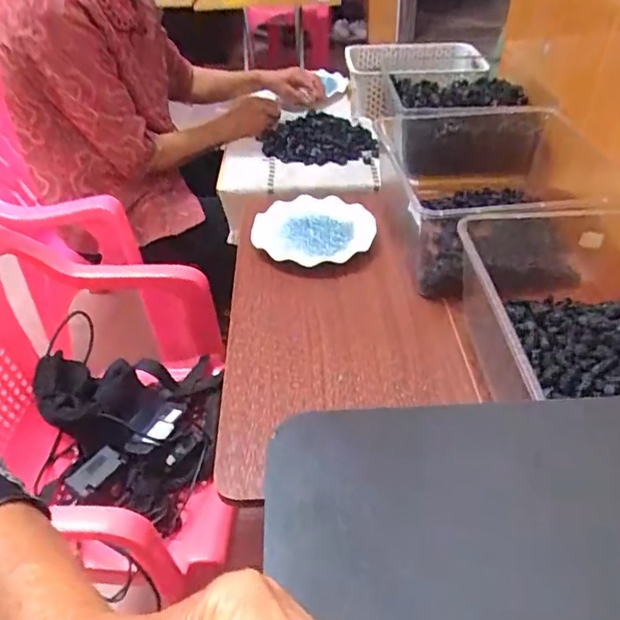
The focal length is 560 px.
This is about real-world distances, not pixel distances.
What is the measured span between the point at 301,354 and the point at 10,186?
95.2 centimetres

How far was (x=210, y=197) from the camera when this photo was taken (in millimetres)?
1184

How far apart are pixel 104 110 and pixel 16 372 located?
0.50 meters

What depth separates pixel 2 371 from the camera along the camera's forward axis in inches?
31.91

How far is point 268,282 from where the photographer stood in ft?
2.78

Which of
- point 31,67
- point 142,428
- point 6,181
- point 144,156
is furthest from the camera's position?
point 6,181

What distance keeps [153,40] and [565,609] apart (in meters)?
1.30

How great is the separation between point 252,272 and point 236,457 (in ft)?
1.23

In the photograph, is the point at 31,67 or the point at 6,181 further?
the point at 6,181

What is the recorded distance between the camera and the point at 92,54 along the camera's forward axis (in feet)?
3.19

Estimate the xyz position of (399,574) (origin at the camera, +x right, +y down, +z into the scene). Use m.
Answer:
(0.056, 0.166, 0.351)

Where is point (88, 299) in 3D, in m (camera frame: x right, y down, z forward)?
(-0.646, -0.032, 1.633)

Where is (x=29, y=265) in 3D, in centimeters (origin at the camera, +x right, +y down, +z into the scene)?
(-62.1, -9.8, 123.8)

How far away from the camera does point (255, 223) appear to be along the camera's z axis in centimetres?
87.1

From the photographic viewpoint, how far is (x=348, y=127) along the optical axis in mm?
1291

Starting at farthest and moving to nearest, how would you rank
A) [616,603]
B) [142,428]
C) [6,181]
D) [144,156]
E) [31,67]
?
[6,181] → [144,156] → [31,67] → [142,428] → [616,603]

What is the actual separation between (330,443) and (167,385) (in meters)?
0.63

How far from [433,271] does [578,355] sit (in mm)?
238

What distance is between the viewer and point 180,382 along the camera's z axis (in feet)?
3.04

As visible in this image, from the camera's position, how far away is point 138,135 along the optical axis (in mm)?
1086

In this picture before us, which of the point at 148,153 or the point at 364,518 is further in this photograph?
the point at 148,153

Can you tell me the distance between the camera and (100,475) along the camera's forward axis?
2.541 feet

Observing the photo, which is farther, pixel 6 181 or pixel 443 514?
pixel 6 181
